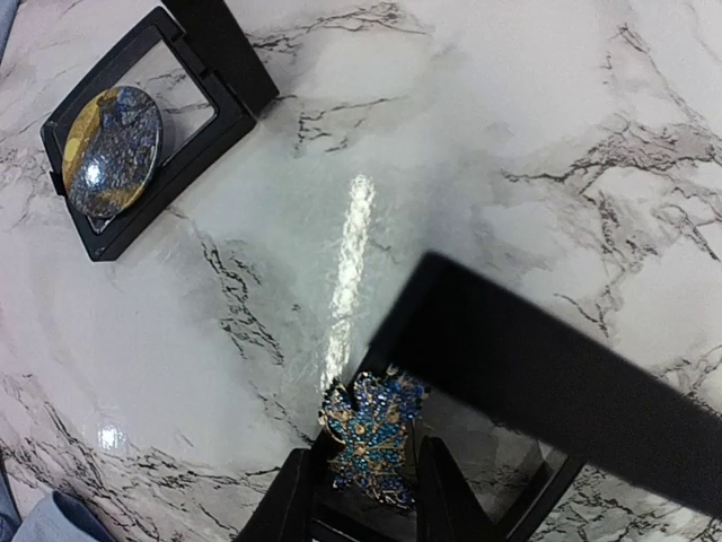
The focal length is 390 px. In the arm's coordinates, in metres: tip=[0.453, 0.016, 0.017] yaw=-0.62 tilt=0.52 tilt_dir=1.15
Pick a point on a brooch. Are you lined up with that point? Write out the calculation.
Brooch: at (369, 418)
Going straight down, the gripper lands at: (356, 460)
Gap right in the image ≈ 0.003 m
Gap up in the image ≈ 0.012 m
Image right, in the arm's axes = (cos(yaw), sin(yaw)) = (cos(-0.62), sin(-0.62)) = (0.814, -0.581)
Image up, in the arm's axes = (-sin(yaw), cos(yaw)) = (0.581, 0.814)
Move = gap right · image right + gap up · image up = 0.003 · (0.814, -0.581) + 0.012 · (0.581, 0.814) = (0.009, 0.008) m
Goal = tip + move = (0.453, 0.016) + (0.009, 0.008) = (0.462, 0.024) m
Distance to move = √(0.009² + 0.008²) = 0.012 m
Lined up (within 0.02 m)? 0.012 < 0.02, so yes
